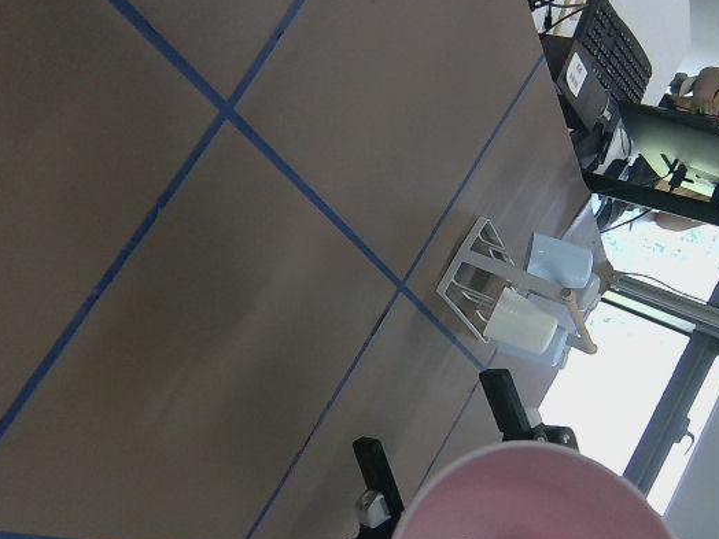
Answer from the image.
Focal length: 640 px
### In terms of distance to the camera, which is greater: the spot at pixel column 415, row 317 or the spot at pixel column 222, row 406?
(A) the spot at pixel column 415, row 317
(B) the spot at pixel column 222, row 406
A

### Let me know the depth of the spot at pixel column 568, row 0.
(A) 1.118 m
(B) 0.703 m
A

### Is the spot at pixel column 557, row 33 more in the foreground than the spot at pixel column 453, row 72?
(A) No
(B) Yes
A

### Depth to the spot at pixel column 471, row 78, please.
(A) 0.431 m
(B) 1.496 m
(C) 0.803 m
C

### Give me the depth of the spot at pixel column 224, row 104.
(A) 0.537 m
(B) 0.364 m
(C) 0.247 m
(D) 0.792 m
A

### Between the spot at pixel column 415, row 317 and the spot at pixel column 471, row 78, how far is it?
(A) 0.335 m
(B) 1.159 m
(C) 0.180 m
(D) 0.623 m
A

### What's the 3D distance the spot at pixel column 222, row 406 to the spot at pixel column 568, row 0?
(A) 0.916 m
(B) 1.993 m
(C) 4.336 m
(D) 9.433 m
A

